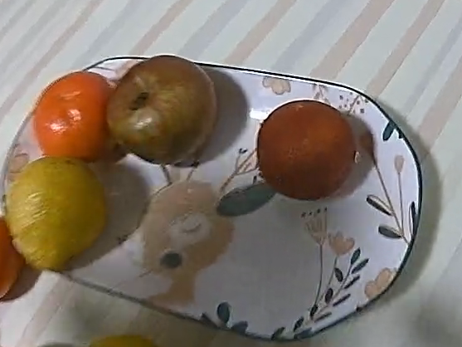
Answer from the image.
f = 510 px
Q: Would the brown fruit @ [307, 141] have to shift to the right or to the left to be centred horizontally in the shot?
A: left
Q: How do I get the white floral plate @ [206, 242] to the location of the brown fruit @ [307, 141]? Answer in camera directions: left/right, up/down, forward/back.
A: 2.3 in to the right, 2.1 in up, 1.5 in back
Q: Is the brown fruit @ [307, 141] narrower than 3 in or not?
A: yes
